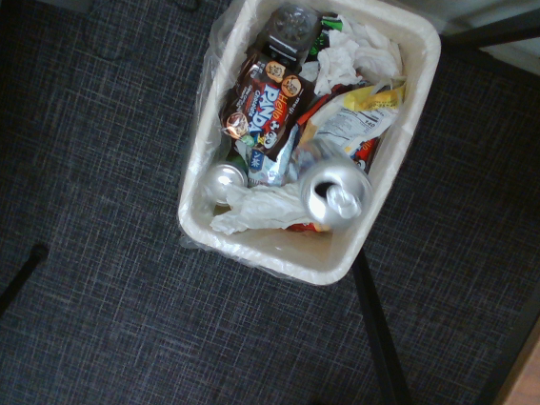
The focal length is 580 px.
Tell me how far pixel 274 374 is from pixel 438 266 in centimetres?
40.4

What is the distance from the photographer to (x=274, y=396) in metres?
1.237

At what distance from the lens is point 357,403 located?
1.234 meters

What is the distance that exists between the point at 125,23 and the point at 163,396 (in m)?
0.766

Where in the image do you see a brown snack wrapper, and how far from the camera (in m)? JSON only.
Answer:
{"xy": [266, 94], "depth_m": 0.684}

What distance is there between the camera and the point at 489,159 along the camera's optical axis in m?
1.096

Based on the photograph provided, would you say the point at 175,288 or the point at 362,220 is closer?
the point at 362,220

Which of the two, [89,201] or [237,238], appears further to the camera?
[89,201]

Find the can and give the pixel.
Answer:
(336, 193)

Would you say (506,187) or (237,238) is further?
(506,187)

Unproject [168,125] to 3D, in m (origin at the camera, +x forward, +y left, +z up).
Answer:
(1.087, 0.192, 0.146)

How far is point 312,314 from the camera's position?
117.4cm

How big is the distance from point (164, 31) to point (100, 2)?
0.124 m

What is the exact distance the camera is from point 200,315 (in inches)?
46.42

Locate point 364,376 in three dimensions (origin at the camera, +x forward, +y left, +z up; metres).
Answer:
(1.218, -0.197, -0.364)

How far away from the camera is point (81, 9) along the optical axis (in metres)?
1.021

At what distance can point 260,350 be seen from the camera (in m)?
1.198

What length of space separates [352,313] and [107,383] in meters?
0.543

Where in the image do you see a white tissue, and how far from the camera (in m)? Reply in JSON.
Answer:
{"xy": [253, 205], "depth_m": 0.722}

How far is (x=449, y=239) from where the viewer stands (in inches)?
44.93
